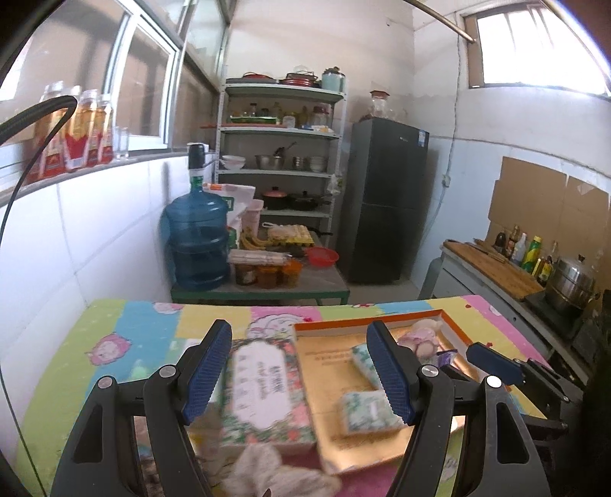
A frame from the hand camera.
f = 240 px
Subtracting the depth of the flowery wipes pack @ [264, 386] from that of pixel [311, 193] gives 200.2 cm.
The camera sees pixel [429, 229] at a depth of 198.8 cm.
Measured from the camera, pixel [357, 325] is 36.9 cm away.
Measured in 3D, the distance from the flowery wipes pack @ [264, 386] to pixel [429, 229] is 221.1 cm.
